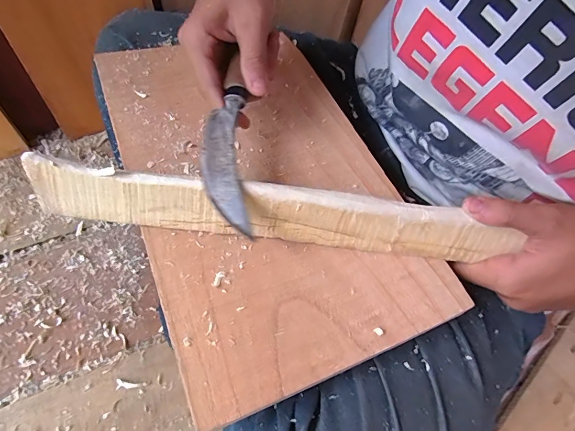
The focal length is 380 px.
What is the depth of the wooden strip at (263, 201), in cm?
26.3
